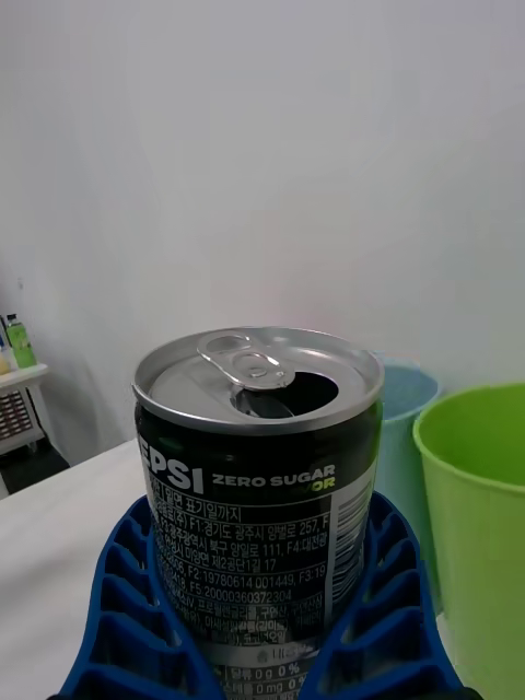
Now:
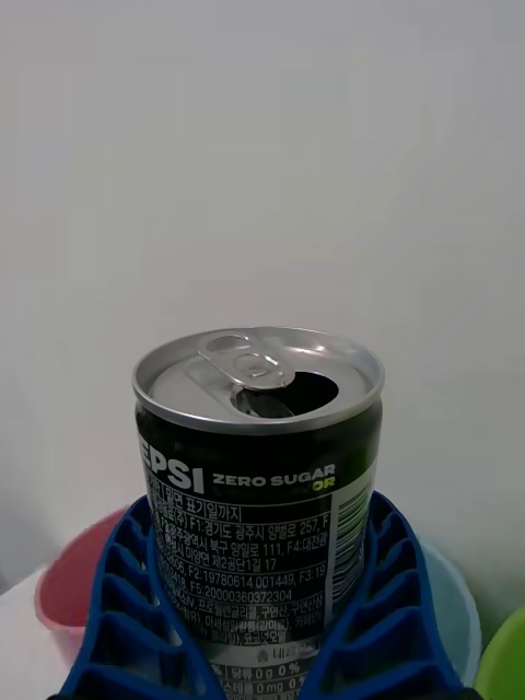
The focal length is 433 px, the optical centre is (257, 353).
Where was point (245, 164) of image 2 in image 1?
[350, 135]
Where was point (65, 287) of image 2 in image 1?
[219, 211]
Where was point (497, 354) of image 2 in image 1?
[481, 257]
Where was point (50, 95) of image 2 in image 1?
[229, 80]
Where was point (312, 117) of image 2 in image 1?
[392, 108]
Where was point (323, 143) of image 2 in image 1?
[396, 125]
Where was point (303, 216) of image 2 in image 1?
[381, 169]
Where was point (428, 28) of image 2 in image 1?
[460, 63]
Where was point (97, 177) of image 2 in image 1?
[253, 137]
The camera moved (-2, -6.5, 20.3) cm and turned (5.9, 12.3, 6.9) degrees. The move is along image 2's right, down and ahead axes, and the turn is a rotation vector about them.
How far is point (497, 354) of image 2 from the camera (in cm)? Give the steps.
In image 1: (481, 257)
Lens distortion: small
Corrected for the turn = (481, 257) rotated by (-5.9, -12.3, -6.9) degrees = (362, 290)
Parallax in x = 362 - 497 = -135 px
Pixels from centre = 362 - 257 = 105 px
Depth = (focal length * move right - pixels from centre * move ahead) / parallax = (433 * (-2) - 105 * 20.3) / (-135) = (-866 - 2131.5) / (-135) = -2997.5 / (-135) = 22.2 cm
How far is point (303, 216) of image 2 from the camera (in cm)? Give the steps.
In image 1: (381, 169)
Lens distortion: small
Corrected for the turn = (381, 169) rotated by (-5.9, -12.3, -6.9) degrees = (264, 217)
Parallax in x = 264 - 303 = -39 px
Pixels from centre = 264 - 257 = 7 px
Depth = (focal length * move right - pixels from centre * move ahead) / parallax = (433 * (-2) - 7 * 20.3) / (-39) = (-866 - 142.1) / (-39) = -1008.1 / (-39) = 25.8 cm
